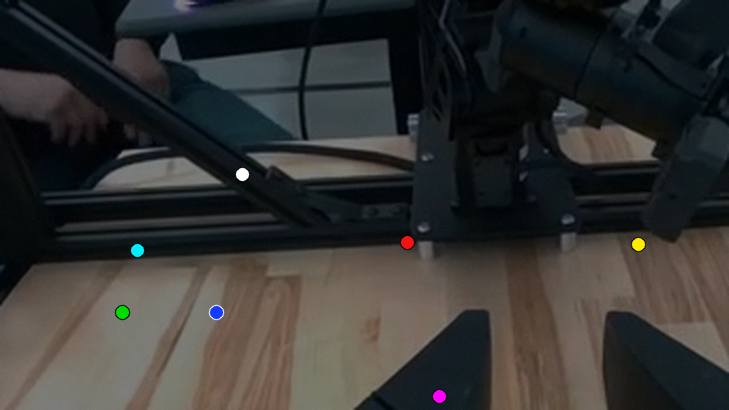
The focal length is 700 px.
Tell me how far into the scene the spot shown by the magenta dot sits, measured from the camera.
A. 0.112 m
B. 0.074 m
B
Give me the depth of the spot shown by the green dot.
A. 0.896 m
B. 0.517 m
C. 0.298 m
B
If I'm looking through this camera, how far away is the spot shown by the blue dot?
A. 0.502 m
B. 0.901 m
A
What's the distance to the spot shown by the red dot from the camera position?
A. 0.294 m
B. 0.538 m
B
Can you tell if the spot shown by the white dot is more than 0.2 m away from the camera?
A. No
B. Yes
B
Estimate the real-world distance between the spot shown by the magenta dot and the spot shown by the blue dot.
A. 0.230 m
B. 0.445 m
B
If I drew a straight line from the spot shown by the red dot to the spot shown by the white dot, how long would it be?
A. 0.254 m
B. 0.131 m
B
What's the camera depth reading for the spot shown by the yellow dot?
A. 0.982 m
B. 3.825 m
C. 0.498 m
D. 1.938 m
C
